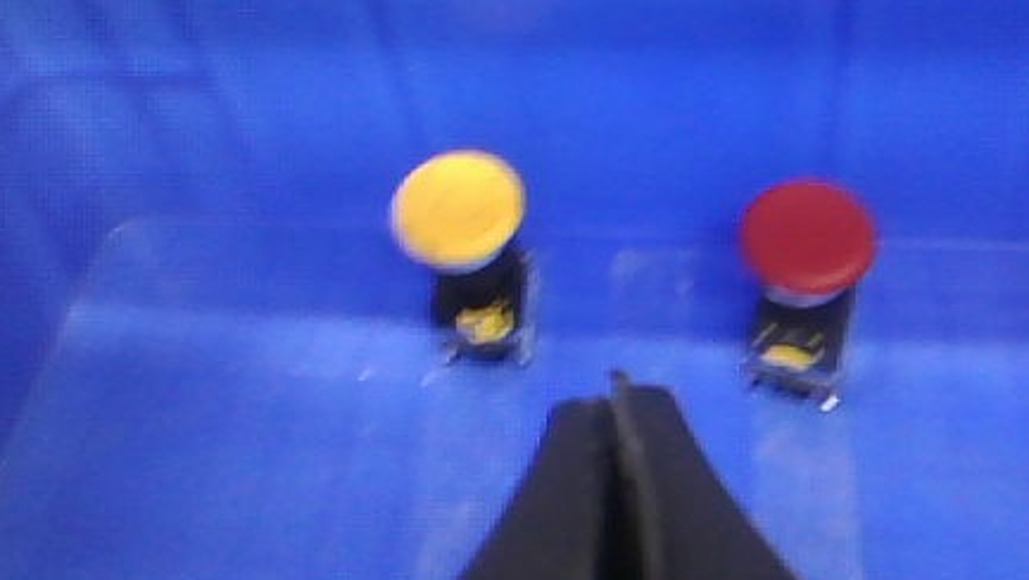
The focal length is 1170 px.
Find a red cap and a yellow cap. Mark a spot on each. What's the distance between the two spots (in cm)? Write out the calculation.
Red cap: pixel (806, 236), depth ≈ 33.2 cm
Yellow cap: pixel (459, 207), depth ≈ 34.5 cm
Gap in the image plane ≈ 10.0 cm
Depth gap = 34.5 - 33.2 = 1.3 cm
Total distance = √(gap in the image plane² + depth gap²) = √(10.0² + 1.3²) = 10.1 cm
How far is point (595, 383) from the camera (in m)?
0.391
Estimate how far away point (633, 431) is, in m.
0.102
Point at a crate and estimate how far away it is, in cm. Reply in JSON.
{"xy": [167, 469], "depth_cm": 38.3}
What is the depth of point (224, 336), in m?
0.412
